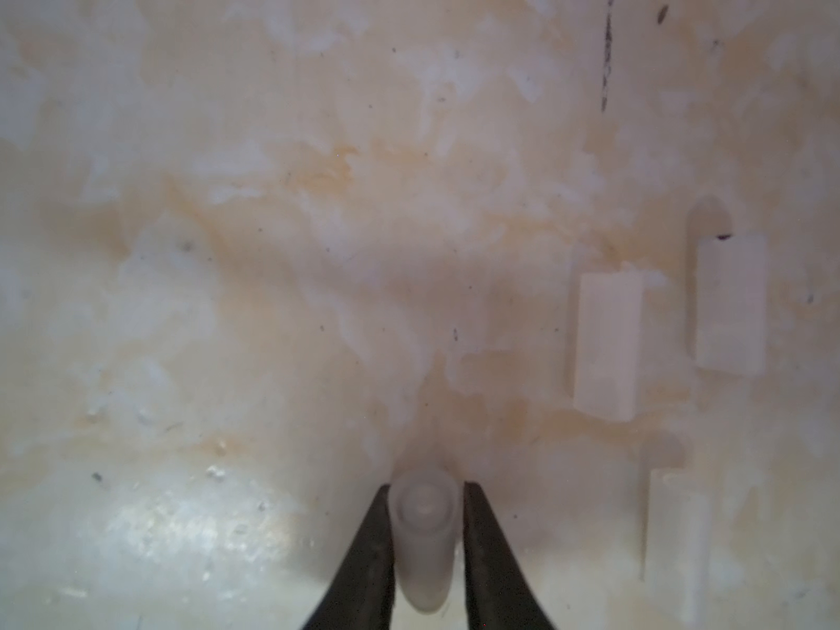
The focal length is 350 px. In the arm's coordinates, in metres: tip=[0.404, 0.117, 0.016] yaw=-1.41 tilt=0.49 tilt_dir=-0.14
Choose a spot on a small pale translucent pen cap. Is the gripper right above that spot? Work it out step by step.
Small pale translucent pen cap: at (424, 493)
Going straight down, the gripper lands at: (432, 511)
Offset right in the image ≈ -0.003 m
Offset up in the image ≈ 0.008 m
Image right, in the arm's axes = (cos(yaw), sin(yaw)) = (cos(-1.41), sin(-1.41)) = (0.160, -0.987)
Image up, in the arm's axes = (-sin(yaw), cos(yaw)) = (0.987, 0.160)
Move = offset right × image right + offset up × image up = -0.003 × (0.160, -0.987) + 0.008 × (0.987, 0.160) = (0.007, 0.004) m
Goal = tip + move = (0.404, 0.117) + (0.007, 0.004) = (0.411, 0.121) m
Length of the move = √(0.007² + 0.004²) = 0.008 m
Lined up (within 0.02 m)? 0.008 < 0.02, so yes
